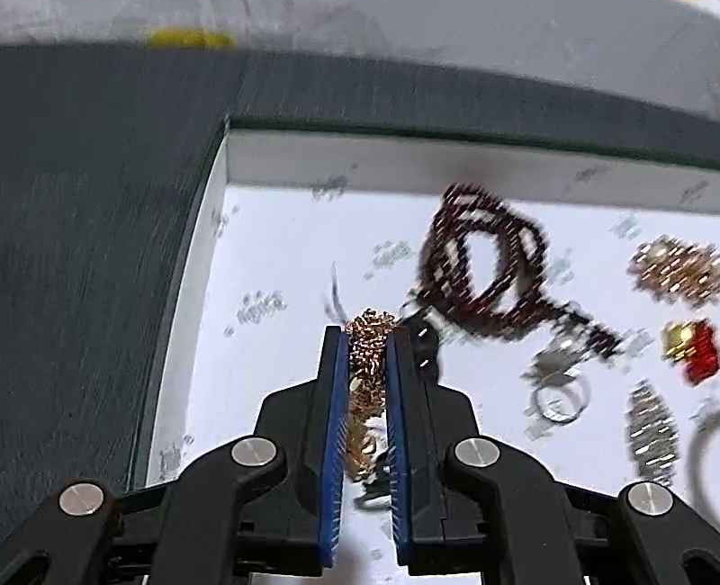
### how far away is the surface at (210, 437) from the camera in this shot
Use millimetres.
I'd say 162mm.

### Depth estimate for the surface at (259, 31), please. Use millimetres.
That's 385mm.

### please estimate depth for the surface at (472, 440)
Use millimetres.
84mm.

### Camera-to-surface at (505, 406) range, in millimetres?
181mm, roughly.

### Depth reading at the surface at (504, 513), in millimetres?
Roughly 70mm from the viewpoint.

